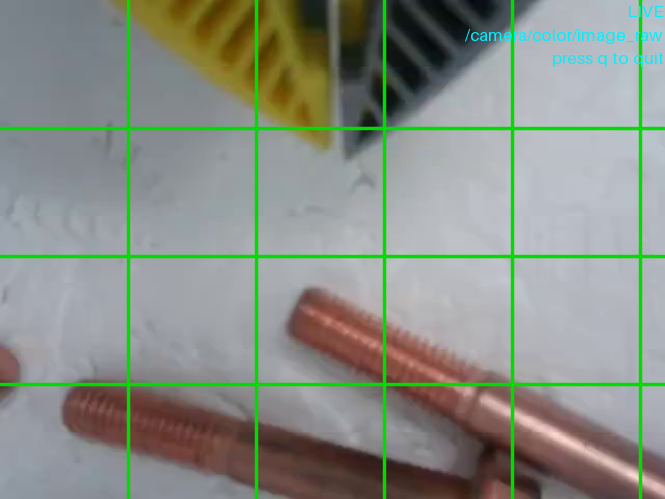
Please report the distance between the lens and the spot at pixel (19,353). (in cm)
14.4 centimetres
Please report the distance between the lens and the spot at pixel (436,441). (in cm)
14.1 centimetres
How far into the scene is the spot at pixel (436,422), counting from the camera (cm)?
14.2 centimetres
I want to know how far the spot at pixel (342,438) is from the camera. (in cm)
14.0 centimetres
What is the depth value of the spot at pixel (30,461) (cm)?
13.8 centimetres
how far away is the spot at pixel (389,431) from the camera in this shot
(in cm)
14.1 centimetres
